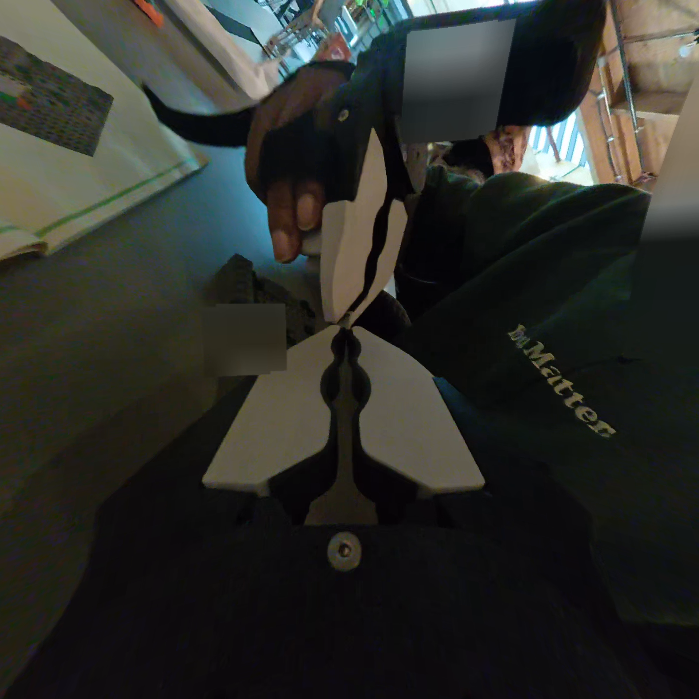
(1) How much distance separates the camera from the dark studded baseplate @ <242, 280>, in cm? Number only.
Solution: 23.1
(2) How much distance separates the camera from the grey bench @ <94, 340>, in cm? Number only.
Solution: 14.2
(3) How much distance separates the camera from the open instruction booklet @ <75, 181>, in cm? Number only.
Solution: 16.7
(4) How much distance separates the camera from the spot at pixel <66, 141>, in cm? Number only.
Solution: 17.4
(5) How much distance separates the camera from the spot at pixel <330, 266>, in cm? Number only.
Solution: 13.7
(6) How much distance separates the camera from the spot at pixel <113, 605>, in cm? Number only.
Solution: 4.3
